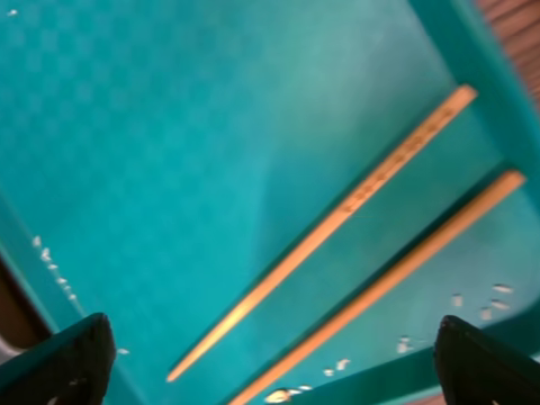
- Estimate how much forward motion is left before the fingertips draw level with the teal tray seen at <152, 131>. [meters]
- Around 0.130 m
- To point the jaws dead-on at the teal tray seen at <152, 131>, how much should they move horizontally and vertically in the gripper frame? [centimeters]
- 6.8 cm left / 2.2 cm up
